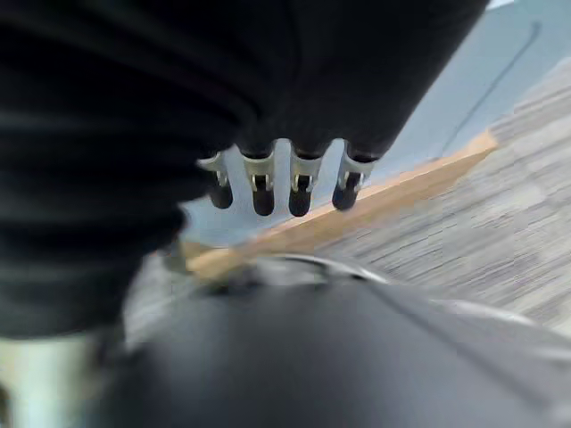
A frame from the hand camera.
In this image, the depth of point [533, 396] is roughly 4.0 inches.
From point [500, 78] to point [215, 288] it is 13.7 inches.
The estimated depth of point [267, 374] from the camera is 4.2 inches.
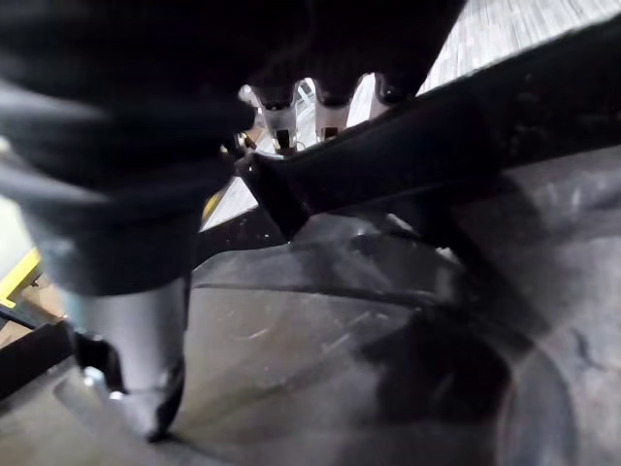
In this image, the depth of point [494, 380] is roughly 3.6 inches.
From point [455, 218] to point [591, 99] it is 2.2 inches.
The estimated depth of point [455, 218] from the camera is 5.2 inches.
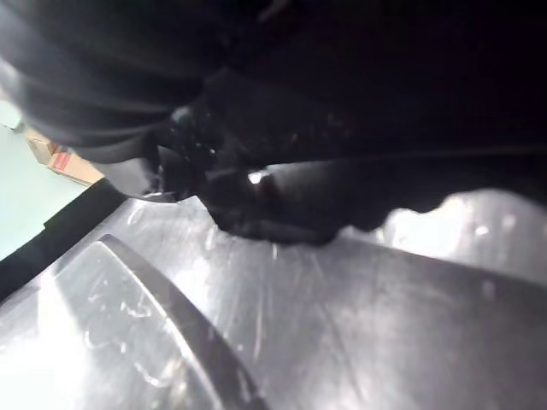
In this image, the depth of point [208, 123] is roughly 3.4 inches.
From point [127, 161] to point [208, 123] it is 1.2 inches.
The estimated depth of point [260, 389] from the camera is 3.6 inches.
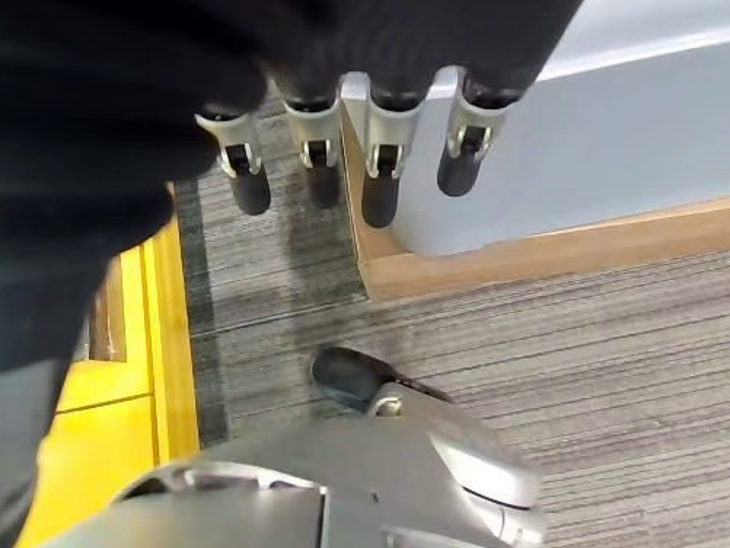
In this image, the depth of point [162, 150] is roughly 2.6 inches.
From point [551, 263] to point [576, 525] it is 12.9 inches.
The estimated depth of point [551, 263] from the camera is 23.3 inches.
